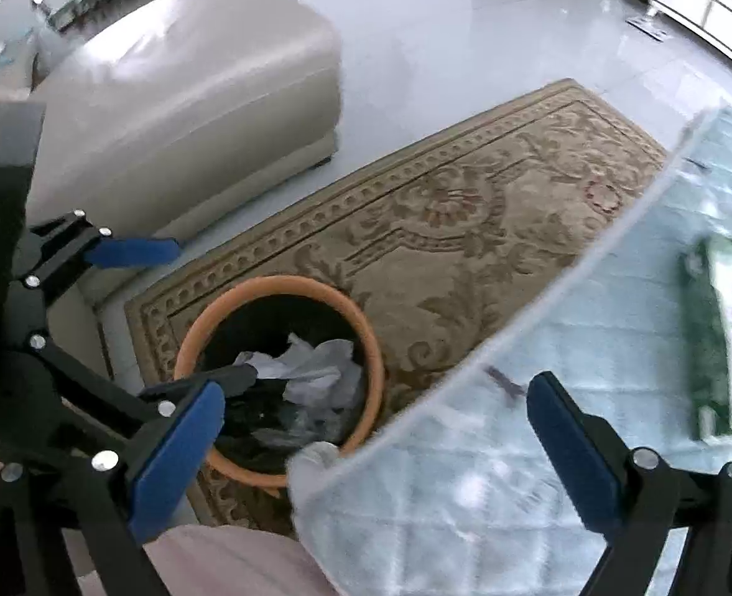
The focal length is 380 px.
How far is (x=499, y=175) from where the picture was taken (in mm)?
841

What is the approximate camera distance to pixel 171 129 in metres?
0.536

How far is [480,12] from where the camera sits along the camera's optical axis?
1.340 metres

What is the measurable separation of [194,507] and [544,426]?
27.24 inches

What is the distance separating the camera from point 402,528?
0.523 feet

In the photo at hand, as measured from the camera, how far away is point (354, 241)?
0.791 meters

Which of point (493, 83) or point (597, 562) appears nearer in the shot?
point (597, 562)

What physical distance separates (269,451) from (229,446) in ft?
0.176

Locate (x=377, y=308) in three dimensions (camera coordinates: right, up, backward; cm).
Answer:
(2.2, -2.0, -71.7)

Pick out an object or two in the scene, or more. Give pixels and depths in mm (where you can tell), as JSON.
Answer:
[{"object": "small dark scrap", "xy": [506, 383], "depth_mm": 186}, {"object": "pink-clad leg", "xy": [251, 595]}, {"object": "paper", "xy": [313, 371], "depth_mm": 513}, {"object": "bin", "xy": [276, 284], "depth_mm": 465}]

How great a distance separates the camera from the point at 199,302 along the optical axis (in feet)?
2.478

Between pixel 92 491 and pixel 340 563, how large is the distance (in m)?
0.141

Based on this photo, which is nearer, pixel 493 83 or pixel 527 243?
pixel 527 243

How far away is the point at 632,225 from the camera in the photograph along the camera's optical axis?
222 millimetres

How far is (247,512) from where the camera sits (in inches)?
22.28

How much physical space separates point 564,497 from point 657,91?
1.645 m

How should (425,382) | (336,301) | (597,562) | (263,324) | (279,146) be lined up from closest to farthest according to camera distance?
(597,562)
(336,301)
(263,324)
(425,382)
(279,146)

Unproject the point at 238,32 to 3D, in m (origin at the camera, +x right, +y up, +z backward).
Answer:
(-0.249, 0.502, -0.570)
